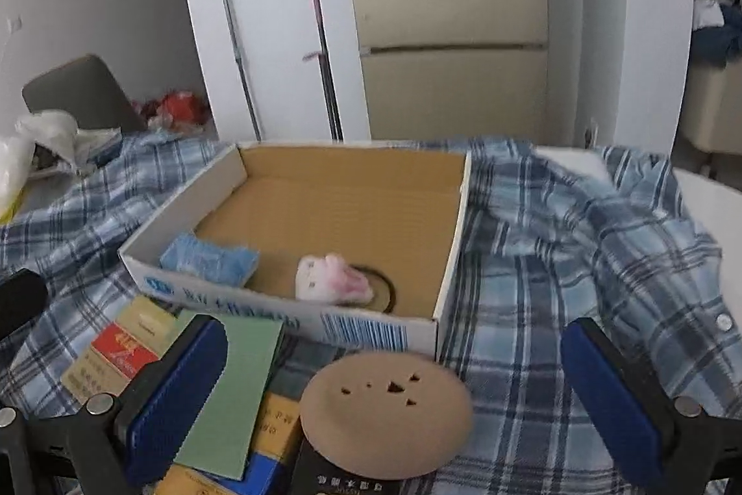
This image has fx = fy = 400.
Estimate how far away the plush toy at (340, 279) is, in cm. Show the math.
Physical span ≈ 4.7 cm
Endpoints: (295, 279), (367, 279)
Apparent span = 367 − 295 = 72 px
Distance from the camera = focal length × physical span / apparent span = 400 × 4.7 / 72 = 26.1 cm
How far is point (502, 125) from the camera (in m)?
1.10
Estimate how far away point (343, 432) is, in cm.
14.6
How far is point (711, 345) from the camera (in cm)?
15.2
